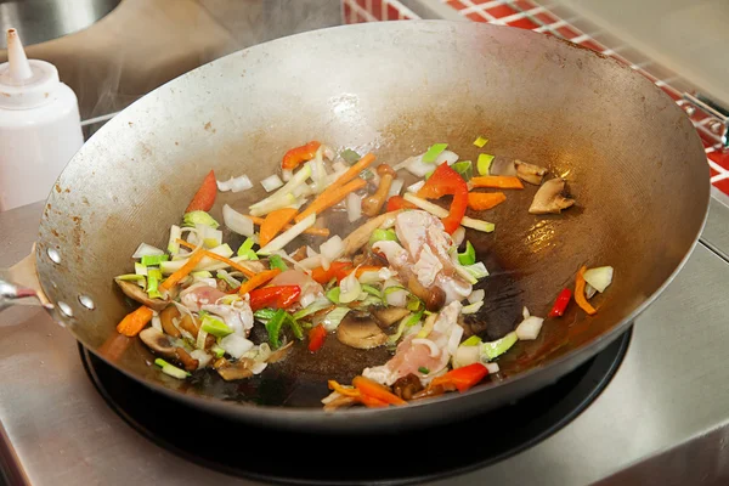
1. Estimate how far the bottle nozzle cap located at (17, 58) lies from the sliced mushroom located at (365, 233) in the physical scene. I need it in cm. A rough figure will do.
About 22 cm
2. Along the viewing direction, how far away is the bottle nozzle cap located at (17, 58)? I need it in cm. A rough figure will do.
About 72 cm
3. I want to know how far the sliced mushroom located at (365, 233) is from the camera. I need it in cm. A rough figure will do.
About 72 cm
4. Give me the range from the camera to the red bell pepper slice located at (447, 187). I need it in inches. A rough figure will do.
About 29 in
